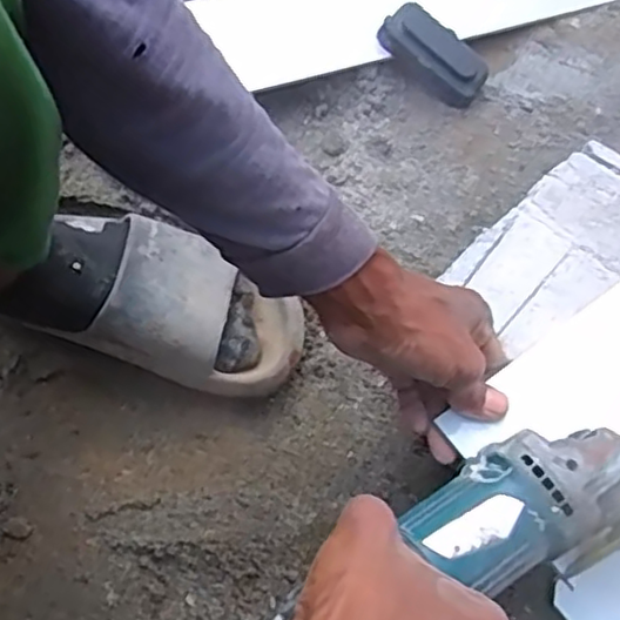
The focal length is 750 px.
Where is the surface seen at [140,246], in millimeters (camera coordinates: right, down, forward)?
(-128, -48, 572)

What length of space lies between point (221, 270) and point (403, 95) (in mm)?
280

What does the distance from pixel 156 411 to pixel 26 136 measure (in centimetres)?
33.8

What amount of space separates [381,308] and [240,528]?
216mm

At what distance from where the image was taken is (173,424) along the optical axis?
0.597 meters

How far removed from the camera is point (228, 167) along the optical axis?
14.70 inches

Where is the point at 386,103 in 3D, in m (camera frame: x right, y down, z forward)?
(0.075, -0.199, 0.732)

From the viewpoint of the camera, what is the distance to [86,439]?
23.42 inches

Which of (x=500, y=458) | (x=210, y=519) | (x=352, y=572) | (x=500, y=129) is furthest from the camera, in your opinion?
(x=500, y=129)

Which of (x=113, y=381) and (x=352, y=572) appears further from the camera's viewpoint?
(x=113, y=381)

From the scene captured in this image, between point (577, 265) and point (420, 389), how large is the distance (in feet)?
0.532

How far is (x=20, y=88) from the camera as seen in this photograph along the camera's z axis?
0.274 meters

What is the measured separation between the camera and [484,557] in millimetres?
383

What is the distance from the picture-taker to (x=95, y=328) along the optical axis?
566mm

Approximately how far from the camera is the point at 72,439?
0.597 m

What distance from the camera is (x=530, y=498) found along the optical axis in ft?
1.305

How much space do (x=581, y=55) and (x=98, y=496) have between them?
62.3 centimetres

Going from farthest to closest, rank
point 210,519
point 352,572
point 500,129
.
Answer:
point 500,129 → point 210,519 → point 352,572

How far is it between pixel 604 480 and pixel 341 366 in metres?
0.247

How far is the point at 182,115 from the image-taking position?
34.9 cm

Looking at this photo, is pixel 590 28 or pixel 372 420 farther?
pixel 590 28

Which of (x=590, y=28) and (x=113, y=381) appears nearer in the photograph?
(x=113, y=381)

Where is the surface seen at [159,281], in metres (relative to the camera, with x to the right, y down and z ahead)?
(-0.113, -0.022, 0.568)
